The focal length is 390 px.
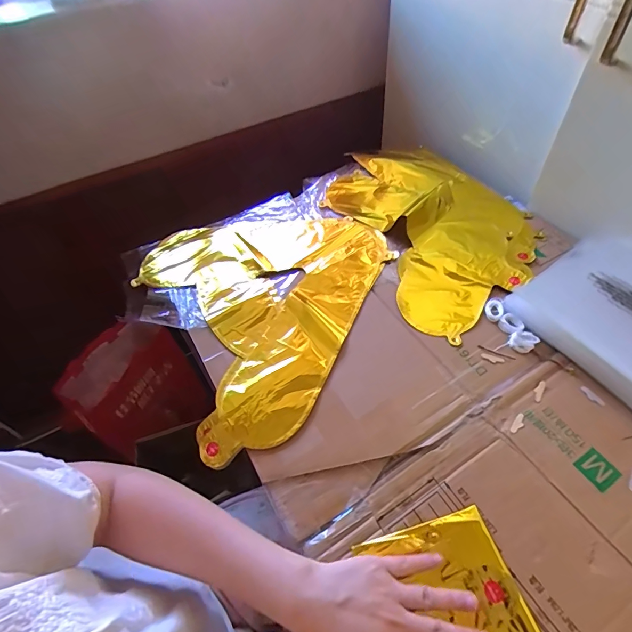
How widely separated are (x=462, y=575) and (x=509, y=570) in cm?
4.4

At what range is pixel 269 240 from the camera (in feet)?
2.140

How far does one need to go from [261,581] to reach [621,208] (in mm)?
659

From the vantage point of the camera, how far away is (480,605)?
0.332 meters

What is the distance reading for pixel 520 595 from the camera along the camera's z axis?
33.5cm

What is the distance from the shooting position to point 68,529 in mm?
282

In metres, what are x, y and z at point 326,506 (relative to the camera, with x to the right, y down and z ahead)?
(0.011, 0.195, 0.402)

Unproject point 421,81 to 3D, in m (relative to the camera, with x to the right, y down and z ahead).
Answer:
(0.279, -0.623, 1.044)

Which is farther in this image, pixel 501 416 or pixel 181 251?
pixel 181 251

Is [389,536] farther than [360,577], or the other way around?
[389,536]

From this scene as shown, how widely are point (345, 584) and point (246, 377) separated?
245 mm

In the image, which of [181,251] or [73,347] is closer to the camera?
[181,251]

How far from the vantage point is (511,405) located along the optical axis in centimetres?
44.6

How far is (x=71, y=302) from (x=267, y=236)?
2.418ft

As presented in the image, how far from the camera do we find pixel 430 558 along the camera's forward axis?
35.1 cm

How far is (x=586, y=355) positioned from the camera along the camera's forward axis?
1.566 feet

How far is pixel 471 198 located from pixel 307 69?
81.9cm

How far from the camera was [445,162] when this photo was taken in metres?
0.749

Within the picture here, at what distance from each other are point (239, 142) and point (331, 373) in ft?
2.527

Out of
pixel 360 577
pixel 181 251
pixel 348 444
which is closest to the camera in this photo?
pixel 360 577

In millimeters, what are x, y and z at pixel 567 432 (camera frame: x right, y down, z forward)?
(272, 126, 425)

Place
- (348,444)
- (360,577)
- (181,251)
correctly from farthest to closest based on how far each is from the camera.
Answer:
(181,251), (348,444), (360,577)

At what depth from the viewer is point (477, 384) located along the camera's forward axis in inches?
18.39
